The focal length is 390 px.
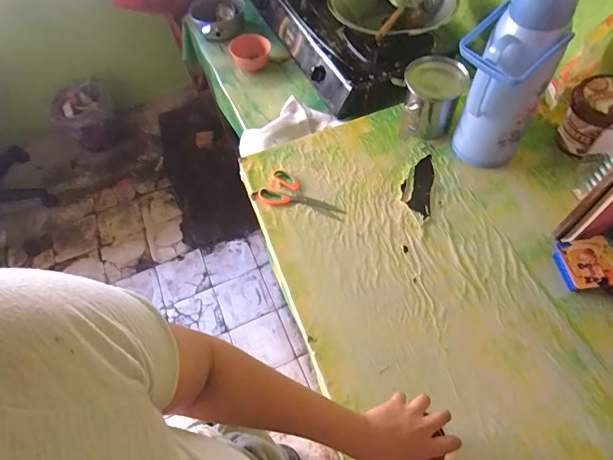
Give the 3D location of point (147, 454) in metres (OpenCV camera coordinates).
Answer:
(-0.071, 0.101, 0.173)

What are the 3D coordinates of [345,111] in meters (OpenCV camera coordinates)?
(0.107, -0.326, 1.071)

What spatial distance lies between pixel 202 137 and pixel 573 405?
6.356ft

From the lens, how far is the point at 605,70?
83.9cm

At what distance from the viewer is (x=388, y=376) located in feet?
2.20

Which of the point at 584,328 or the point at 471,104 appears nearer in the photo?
the point at 584,328

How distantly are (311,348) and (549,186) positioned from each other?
2.067ft

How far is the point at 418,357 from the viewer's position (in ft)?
2.24

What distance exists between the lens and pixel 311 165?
3.059ft

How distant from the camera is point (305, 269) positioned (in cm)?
79.4

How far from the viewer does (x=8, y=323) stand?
14.2cm

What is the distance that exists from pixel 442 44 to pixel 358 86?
1.426ft

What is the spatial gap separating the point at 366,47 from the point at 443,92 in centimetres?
39.1

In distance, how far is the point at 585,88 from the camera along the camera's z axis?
813 mm

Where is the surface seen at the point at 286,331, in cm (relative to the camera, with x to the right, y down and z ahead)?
(-7.8, 39.1, 148.8)

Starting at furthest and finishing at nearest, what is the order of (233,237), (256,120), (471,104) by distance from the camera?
(233,237) → (256,120) → (471,104)

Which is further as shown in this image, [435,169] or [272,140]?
[272,140]

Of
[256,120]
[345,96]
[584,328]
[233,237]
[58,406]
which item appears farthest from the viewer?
[233,237]

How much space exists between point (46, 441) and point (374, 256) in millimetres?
697

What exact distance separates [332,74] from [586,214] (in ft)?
2.26

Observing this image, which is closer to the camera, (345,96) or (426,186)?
(426,186)

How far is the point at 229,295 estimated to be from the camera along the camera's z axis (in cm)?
159.3

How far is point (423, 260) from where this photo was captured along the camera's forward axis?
2.581ft
